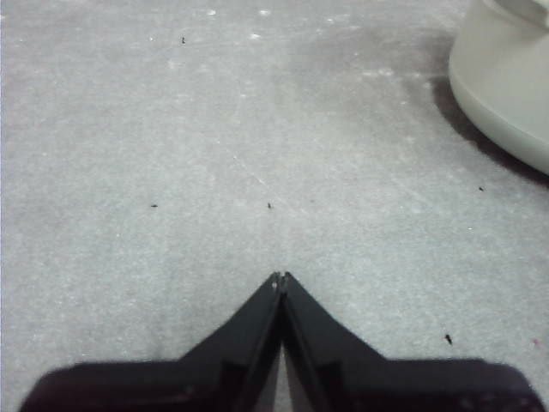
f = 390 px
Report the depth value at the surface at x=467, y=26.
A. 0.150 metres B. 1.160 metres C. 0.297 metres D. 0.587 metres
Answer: C.
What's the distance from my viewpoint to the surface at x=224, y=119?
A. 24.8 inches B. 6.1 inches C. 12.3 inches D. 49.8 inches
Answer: C.
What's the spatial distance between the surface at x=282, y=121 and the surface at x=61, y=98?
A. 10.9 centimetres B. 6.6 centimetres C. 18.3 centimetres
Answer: C.
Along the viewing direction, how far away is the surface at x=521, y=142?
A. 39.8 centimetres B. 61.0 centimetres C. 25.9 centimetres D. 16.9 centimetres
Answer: C.
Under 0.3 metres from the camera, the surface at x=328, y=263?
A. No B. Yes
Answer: B.
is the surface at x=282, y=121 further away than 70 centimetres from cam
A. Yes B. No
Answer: B.
